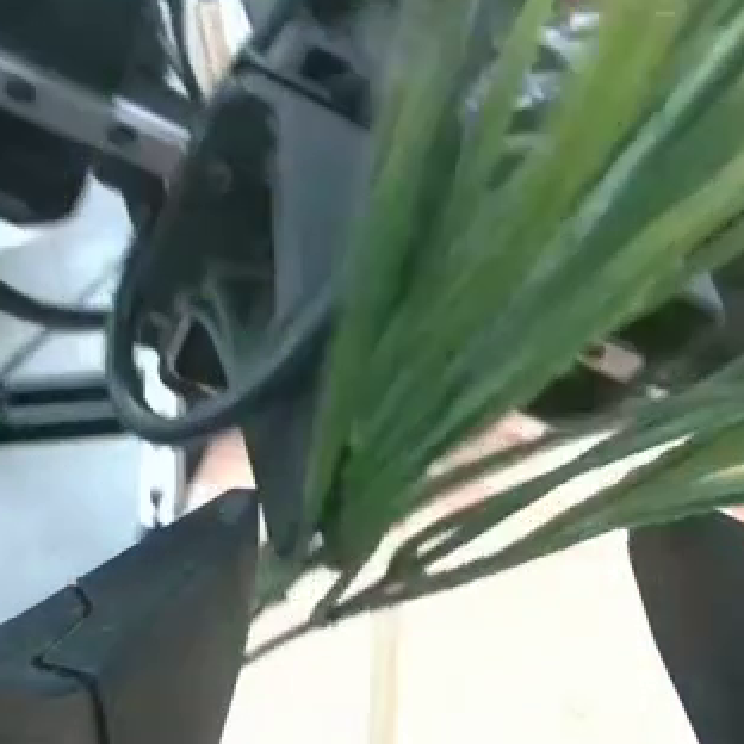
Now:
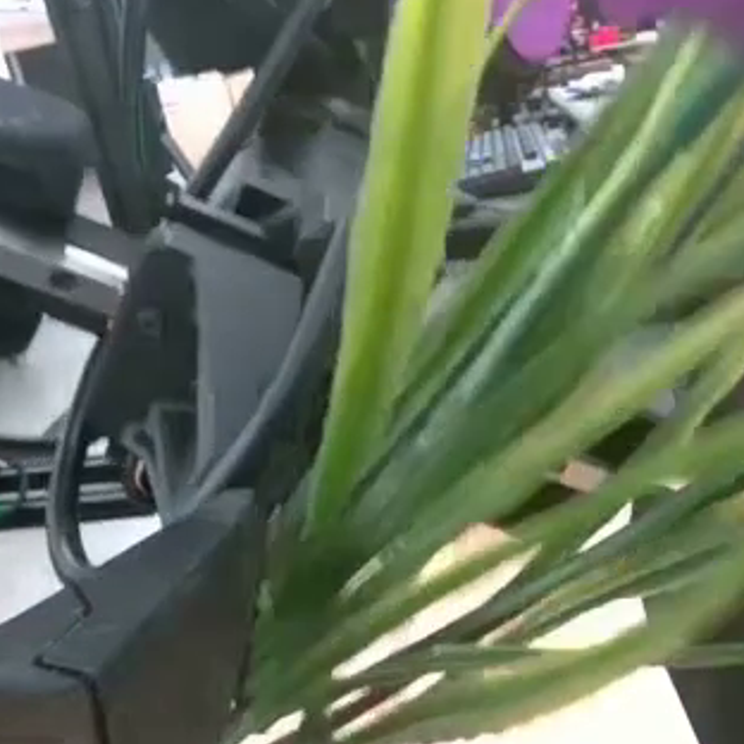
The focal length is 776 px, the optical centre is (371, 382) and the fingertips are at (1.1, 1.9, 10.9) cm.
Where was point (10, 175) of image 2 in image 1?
[76, 14]
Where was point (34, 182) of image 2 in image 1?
[100, 23]
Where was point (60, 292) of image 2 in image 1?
[118, 148]
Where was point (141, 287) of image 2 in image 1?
[213, 139]
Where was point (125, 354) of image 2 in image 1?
[193, 210]
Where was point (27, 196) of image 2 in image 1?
[91, 40]
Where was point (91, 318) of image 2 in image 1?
[147, 177]
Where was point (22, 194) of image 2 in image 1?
[86, 37]
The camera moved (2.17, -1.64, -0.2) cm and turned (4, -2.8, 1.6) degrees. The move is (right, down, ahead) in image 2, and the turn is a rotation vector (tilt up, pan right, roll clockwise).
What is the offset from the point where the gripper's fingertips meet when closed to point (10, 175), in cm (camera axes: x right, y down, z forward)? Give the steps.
Match in image 1: (76, 14)
Lens distortion: small
Without the rotation = (76, 14) rotated by (-4, 2.8, -1.6) degrees = (118, 91)
Disparity in x = 118 - 10 = 108 px
Pixels from centre = 118 - 371 = -253 px
Depth = (focal length · move right - pixels from centre · move ahead) / disparity = (776 · 2.17 - (-253) · (-0.2)) / 108 = (1683.92 - 50.6) / 108 = 1633.32 / 108 = 15.1 cm
Right of the camera = (x - centre x) · depth / focal length = (10 - 371) · 15.1 / 776 = -7.0 cm
Down from the camera = (y - centre y) · depth / focal length = (175 - 382) · 15.1 / 776 = -4.0 cm
From the fingertips = (right, down, depth) - fingertips = (-7.0, -4.0, 15.1) - (1.1, 1.9, 10.9) = (-8.1, -5.9, 4.2) cm
Between the fingers? no
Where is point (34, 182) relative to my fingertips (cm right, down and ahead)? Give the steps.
Match in image 1: (100, 23)
Lens distortion: small
Without the rotation = (100, 23) rotated by (-4, 2.8, -1.6) degrees = (140, 99)
Disparity in x = 140 - 34 = 106 px
Pixels from centre = 140 - 371 = -231 px
Depth = (focal length · move right - pixels from centre · move ahead) / disparity = (776 · 2.17 - (-231) · (-0.2)) / 106 = (1683.92 - 46.2) / 106 = 1637.72 / 106 = 15.5 cm
Right of the camera = (x - centre x) · depth / focal length = (34 - 371) · 15.5 / 776 = -6.7 cm
Down from the camera = (y - centre y) · depth / focal length = (182 - 382) · 15.5 / 776 = -4.0 cm
From the fingertips = (right, down, depth) - fingertips = (-6.7, -4.0, 15.5) - (1.1, 1.9, 10.9) = (-7.8, -5.9, 4.6) cm
Between the fingers? no
